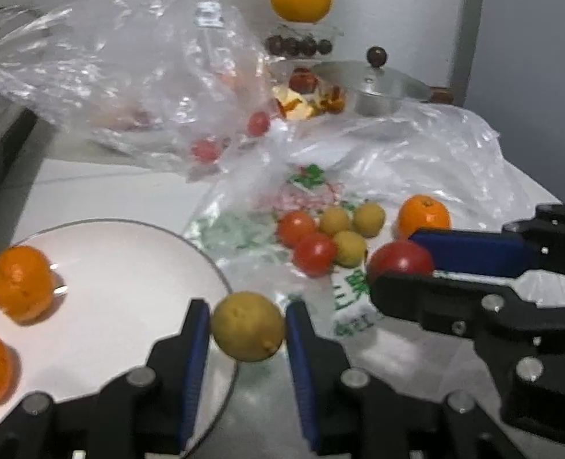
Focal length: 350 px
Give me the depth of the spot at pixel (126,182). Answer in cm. 31 centimeters
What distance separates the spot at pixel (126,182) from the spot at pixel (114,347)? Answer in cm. 19 centimeters
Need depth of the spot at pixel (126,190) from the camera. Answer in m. 0.30 meters
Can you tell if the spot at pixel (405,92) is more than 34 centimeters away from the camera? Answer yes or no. yes
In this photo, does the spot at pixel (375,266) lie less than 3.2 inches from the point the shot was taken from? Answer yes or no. no
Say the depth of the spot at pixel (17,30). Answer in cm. 29 centimeters
